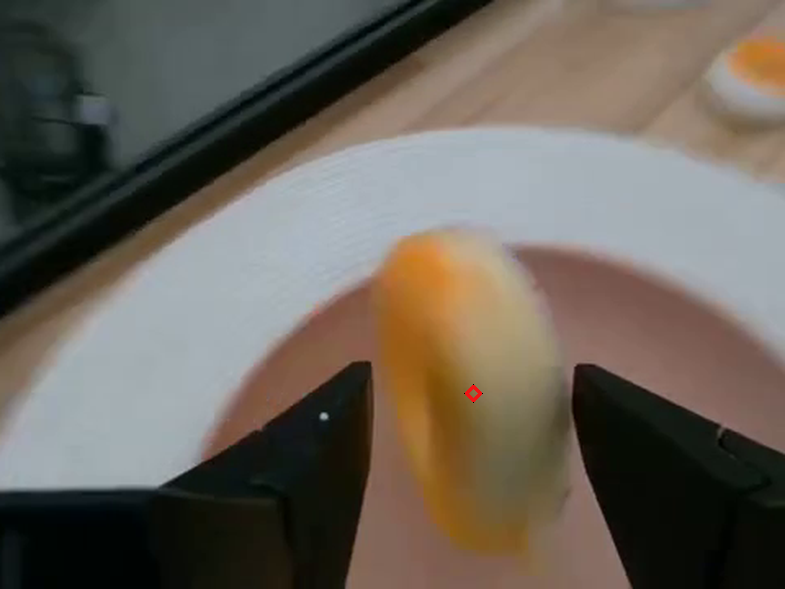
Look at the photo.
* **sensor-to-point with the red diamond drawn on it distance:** 10.1 cm
